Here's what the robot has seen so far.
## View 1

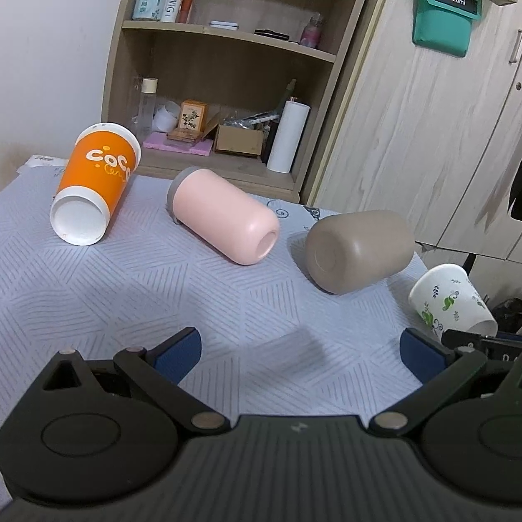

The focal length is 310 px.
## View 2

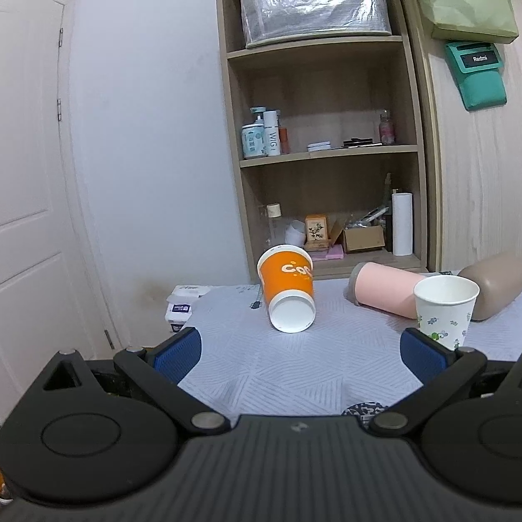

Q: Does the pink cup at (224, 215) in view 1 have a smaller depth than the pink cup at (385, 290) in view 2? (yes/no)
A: Yes.
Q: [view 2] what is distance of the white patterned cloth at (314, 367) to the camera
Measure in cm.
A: 32.2 centimetres.
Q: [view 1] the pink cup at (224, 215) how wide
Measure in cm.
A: 5.9 centimetres.
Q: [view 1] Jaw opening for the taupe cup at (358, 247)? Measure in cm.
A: 7.1 centimetres.
